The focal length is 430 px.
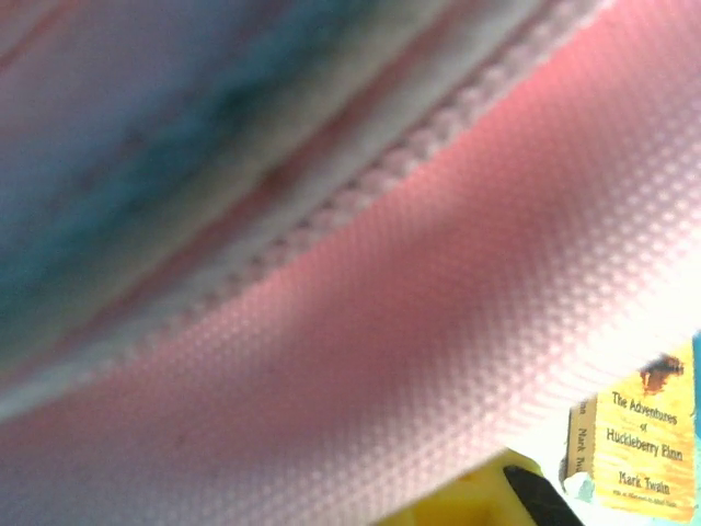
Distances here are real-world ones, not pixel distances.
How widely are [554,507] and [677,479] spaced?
1.142 feet

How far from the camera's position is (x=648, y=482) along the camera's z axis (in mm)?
289

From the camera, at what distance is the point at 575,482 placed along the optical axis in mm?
275

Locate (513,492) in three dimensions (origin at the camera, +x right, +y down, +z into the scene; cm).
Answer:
(2.2, 3.1, 5.6)

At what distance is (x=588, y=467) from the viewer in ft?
0.893

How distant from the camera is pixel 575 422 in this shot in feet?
0.945

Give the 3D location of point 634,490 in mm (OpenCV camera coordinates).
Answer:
(190, 152, 282)

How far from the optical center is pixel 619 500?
0.274m

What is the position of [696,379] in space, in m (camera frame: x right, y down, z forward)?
(0.272, 0.092, 0.332)

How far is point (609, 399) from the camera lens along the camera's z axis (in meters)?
0.285

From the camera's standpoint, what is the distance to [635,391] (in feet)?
0.980

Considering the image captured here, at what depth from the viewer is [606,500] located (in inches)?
10.61

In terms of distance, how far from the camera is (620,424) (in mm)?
286
